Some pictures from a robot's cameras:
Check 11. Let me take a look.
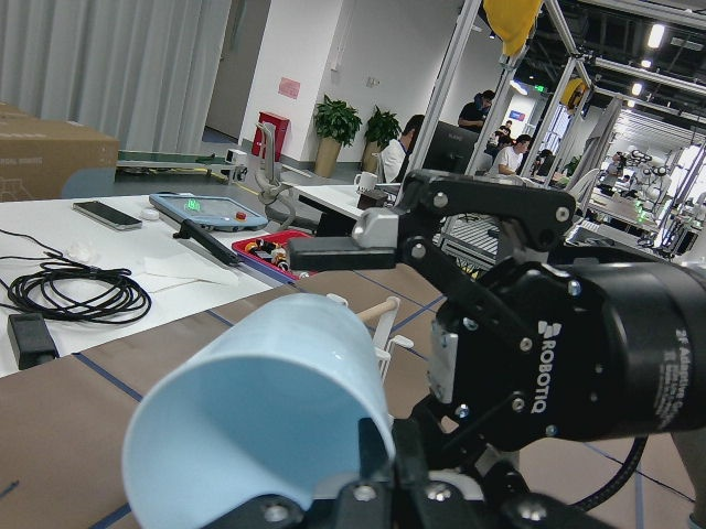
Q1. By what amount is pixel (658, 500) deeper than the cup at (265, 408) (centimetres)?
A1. 56.4 cm

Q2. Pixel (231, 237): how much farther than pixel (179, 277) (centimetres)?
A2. 29.4 cm

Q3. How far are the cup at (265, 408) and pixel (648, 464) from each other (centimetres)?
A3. 88.4 cm

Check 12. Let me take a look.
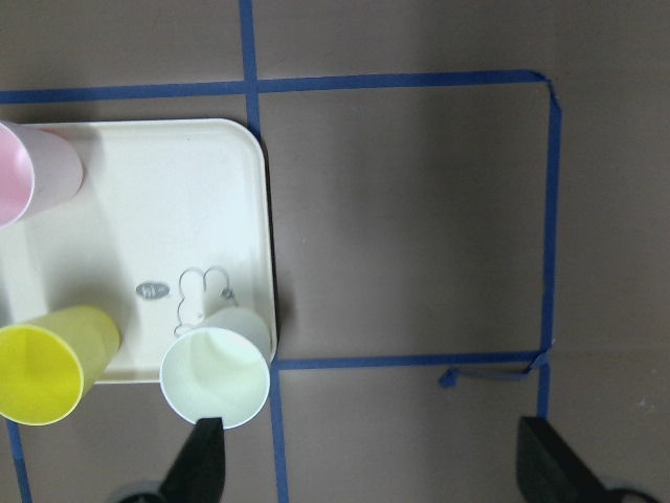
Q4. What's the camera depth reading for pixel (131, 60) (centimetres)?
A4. 37.6 cm

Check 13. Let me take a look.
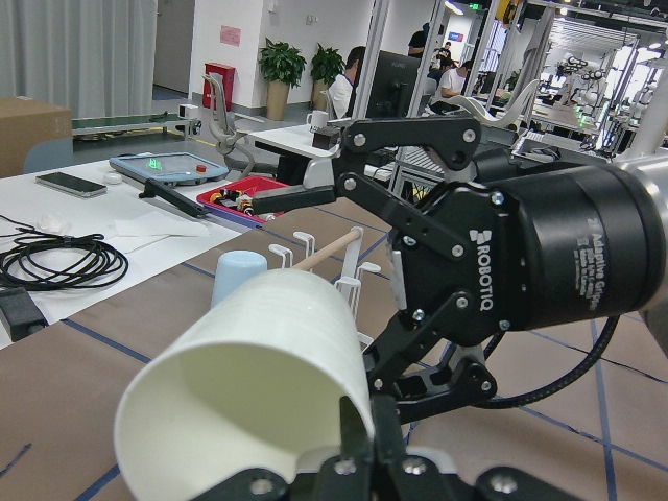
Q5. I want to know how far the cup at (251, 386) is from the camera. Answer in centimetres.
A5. 20.5 cm

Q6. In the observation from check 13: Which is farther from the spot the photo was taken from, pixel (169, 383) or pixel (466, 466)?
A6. Pixel (466, 466)

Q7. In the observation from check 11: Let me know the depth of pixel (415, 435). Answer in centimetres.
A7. 14.5 cm

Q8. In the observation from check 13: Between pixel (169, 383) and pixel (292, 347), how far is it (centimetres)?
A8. 6.4 cm

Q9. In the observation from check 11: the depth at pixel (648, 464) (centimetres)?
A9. 85.8 cm

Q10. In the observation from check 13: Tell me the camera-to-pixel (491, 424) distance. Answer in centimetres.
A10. 64.6 cm

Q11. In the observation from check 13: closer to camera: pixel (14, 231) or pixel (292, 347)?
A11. Pixel (292, 347)

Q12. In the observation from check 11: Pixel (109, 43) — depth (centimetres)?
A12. 363.1 cm

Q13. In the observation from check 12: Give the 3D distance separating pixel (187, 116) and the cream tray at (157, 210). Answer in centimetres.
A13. 7.9 cm

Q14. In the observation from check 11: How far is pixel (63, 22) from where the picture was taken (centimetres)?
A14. 332.4 cm

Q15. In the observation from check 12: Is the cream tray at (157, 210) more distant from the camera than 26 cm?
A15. Yep

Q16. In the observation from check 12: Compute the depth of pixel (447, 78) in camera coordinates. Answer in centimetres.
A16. 37.9 cm

